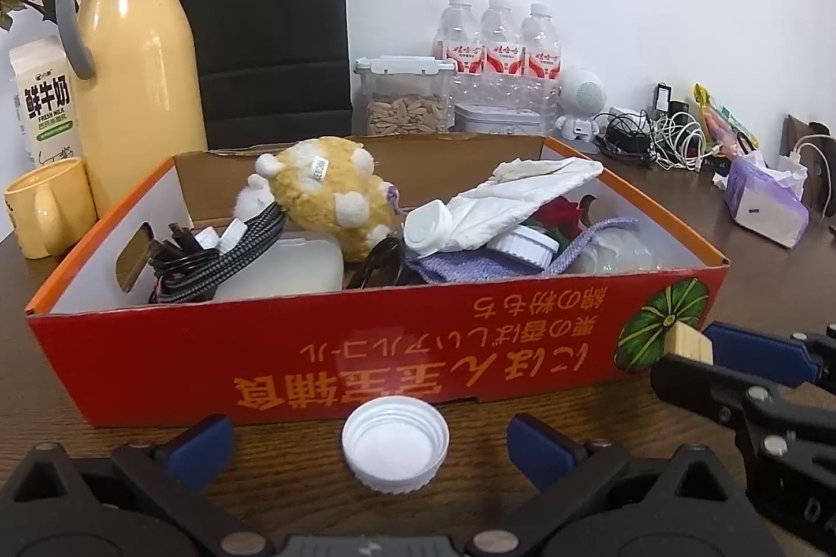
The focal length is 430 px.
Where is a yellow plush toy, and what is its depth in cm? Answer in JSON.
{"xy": [331, 194], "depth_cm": 21.4}
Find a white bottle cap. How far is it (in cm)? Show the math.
Position in the image: (395, 449)
Edges: (340, 445), (448, 445)
Apparent size = 448 - 340 = 108 px
True size ≈ 4.1 cm
Distance = focal length * true size / apparent size = 430 * 4.1 / 108 = 16.3 cm
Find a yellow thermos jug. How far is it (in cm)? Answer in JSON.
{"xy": [141, 64], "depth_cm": 30.9}
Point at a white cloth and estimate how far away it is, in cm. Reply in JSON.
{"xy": [519, 194], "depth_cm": 21.2}
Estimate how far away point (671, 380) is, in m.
0.131
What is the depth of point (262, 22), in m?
0.411
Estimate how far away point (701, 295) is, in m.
0.166
